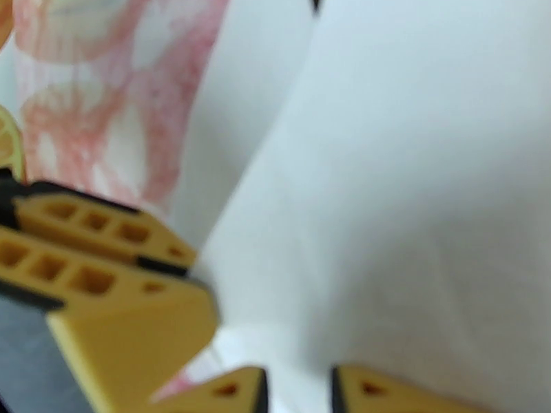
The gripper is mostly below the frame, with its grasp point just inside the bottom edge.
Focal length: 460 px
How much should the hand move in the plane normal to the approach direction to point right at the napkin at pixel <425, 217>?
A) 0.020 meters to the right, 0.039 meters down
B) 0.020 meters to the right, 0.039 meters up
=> B) 0.020 meters to the right, 0.039 meters up
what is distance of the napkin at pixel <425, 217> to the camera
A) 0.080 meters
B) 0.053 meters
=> A) 0.080 meters
